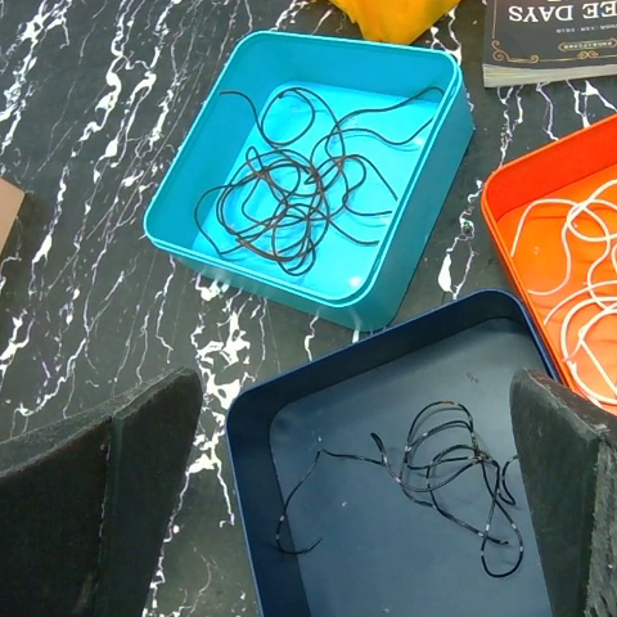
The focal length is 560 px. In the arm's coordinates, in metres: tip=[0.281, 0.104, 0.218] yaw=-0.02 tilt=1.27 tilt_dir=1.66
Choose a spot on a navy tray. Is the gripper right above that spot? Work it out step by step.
Navy tray: at (392, 564)
Going straight down, the gripper lands at: (472, 463)
Error right in the picture: about -0.051 m
Error up in the picture: about -0.054 m
Picture right, in the arm's axes = (cos(yaw), sin(yaw)) = (cos(-0.02), sin(-0.02)) = (1.000, -0.020)
Picture up, in the arm's axes = (-sin(yaw), cos(yaw)) = (0.020, 1.000)
Move = error right * picture right + error up * picture up = -0.051 * (1.000, -0.020) + (-0.054) * (0.020, 1.000) = (-0.052, -0.053) m
Goal = tip + move = (0.281, 0.104) + (-0.052, -0.053) = (0.229, 0.051) m
Length of the move = sqrt((-0.052)^2 + (-0.053)^2) = 0.074 m
Lined up (within 0.02 m)? 0.074 >= 0.02, so no
